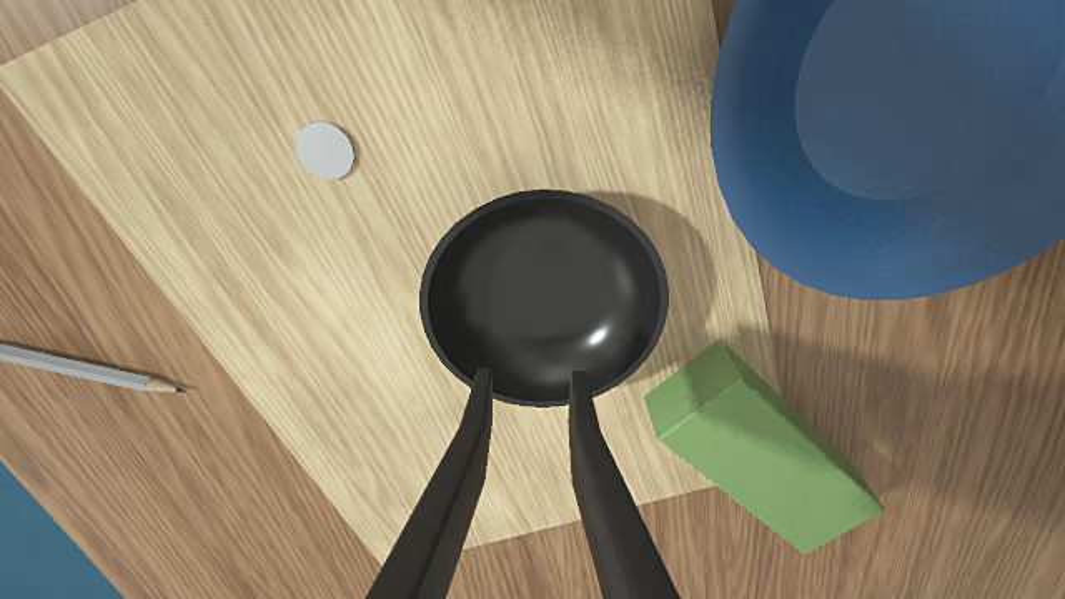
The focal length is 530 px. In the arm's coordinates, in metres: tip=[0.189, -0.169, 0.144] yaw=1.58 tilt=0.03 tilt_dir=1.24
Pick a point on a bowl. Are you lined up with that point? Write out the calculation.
Bowl: at (544, 297)
Going straight down, the gripper lands at: (529, 288)
Error right in the image ≈ 0.007 m
Error up in the image ≈ -0.004 m
Image right, in the arm's axes = (cos(yaw), sin(yaw)) = (cos(1.58), sin(1.58)) = (-0.009, 1.000)
Image up, in the arm's axes = (-sin(yaw), cos(yaw)) = (-1.000, -0.009)
Move = error right * image right + error up * image up = 0.007 * (-0.009, 1.000) + (-0.004) * (-1.000, -0.009) = (0.004, 0.007) m
Goal = tip + move = (0.189, -0.169) + (0.004, 0.007) = (0.193, -0.162) m
Distance to move = sqrt(0.004^2 + 0.007^2) = 0.008 m
Lined up (within 0.02 m)? 0.008 < 0.02, so yes
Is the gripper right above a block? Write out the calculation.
Block: at (759, 450)
Going straight down, the gripper lands at: (529, 288)
Error right in the image ≈ 0.098 m
Error up in the image ≈ -0.063 m
Image right, in the arm's axes = (cos(yaw), sin(yaw)) = (cos(1.58), sin(1.58)) = (-0.009, 1.000)
Image up, in the arm's axes = (-sin(yaw), cos(yaw)) = (-1.000, -0.009)
Move = error right * image right + error up * image up = 0.098 * (-0.009, 1.000) + (-0.063) * (-1.000, -0.009) = (0.062, 0.099) m
Goal = tip + move = (0.189, -0.169) + (0.062, 0.099) = (0.251, -0.070) m
Distance to move = sqrt(0.062^2 + 0.099^2) = 0.117 m
Lined up (within 0.02 m)? 0.117 >= 0.02, so no
